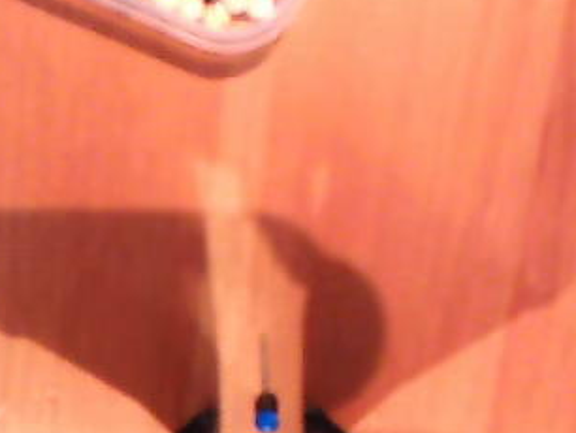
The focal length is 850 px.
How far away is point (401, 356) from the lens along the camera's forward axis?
133mm

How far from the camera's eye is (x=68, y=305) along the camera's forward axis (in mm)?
127

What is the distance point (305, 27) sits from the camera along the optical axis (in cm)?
12.3

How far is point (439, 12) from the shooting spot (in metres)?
0.124

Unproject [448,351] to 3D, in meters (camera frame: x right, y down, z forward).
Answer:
(0.025, 0.021, 0.133)

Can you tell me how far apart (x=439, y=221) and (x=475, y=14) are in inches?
1.18

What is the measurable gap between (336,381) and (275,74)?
0.048 metres

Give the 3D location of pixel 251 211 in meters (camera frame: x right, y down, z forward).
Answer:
(-0.005, -0.001, 0.127)

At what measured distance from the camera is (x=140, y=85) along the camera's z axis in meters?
0.122

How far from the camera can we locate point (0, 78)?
0.120 meters

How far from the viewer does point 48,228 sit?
0.409 feet

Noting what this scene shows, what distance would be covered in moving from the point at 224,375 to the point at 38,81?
5.2cm

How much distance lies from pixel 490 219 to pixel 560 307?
0.018 metres

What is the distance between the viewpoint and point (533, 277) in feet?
0.433

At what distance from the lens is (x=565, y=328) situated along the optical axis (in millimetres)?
134

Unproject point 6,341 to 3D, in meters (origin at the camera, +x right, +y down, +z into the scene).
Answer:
(-0.043, 0.019, 0.127)

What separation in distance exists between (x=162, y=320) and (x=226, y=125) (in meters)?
0.031

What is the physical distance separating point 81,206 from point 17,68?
2.2 cm
